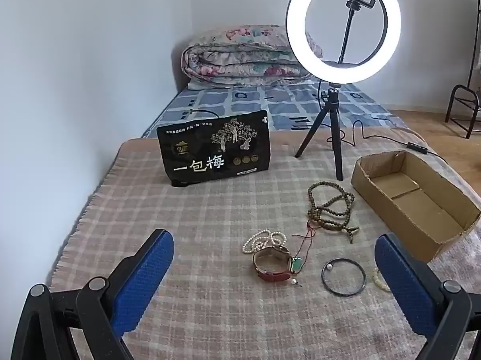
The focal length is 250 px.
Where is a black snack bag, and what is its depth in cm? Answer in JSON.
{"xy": [201, 150], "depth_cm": 49.9}
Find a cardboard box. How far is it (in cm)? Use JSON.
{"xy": [428, 213], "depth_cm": 42.5}
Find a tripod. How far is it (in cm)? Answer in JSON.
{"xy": [331, 107], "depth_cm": 52.3}
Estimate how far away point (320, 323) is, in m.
0.269
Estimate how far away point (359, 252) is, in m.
0.368
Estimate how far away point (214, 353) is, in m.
0.233
